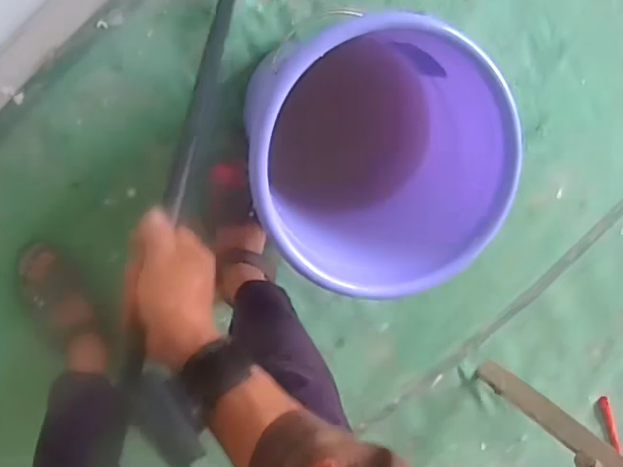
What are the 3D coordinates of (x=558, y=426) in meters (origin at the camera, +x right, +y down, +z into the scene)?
(0.488, 0.333, 1.006)

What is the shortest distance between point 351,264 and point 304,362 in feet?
0.77

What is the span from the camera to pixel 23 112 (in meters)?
0.77

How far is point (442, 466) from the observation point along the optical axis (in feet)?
4.45

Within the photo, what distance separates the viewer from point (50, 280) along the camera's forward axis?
2.827ft

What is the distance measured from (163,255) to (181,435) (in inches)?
5.27

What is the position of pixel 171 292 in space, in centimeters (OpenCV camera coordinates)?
(-9.9, 4.2, 40.8)

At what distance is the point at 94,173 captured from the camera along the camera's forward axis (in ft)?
2.74

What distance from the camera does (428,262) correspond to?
780mm

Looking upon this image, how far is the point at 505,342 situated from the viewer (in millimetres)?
1242

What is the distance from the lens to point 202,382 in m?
0.38

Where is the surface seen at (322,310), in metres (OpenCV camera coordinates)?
(0.020, 0.136, 1.044)

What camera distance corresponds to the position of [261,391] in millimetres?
376

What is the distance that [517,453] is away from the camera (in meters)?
1.42
